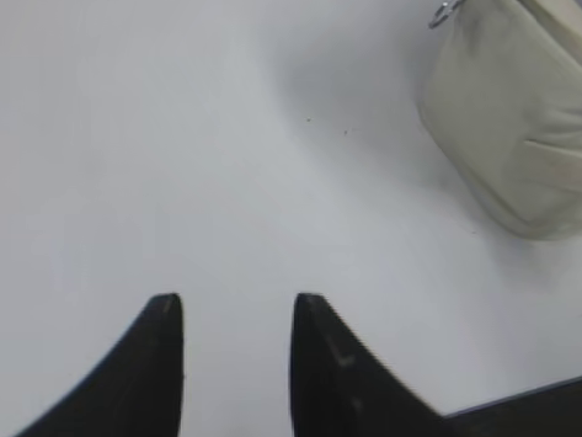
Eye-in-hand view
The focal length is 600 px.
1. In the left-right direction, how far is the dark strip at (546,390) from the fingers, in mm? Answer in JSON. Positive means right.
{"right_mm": 179}
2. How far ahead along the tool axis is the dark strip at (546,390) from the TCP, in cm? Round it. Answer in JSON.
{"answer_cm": 18}
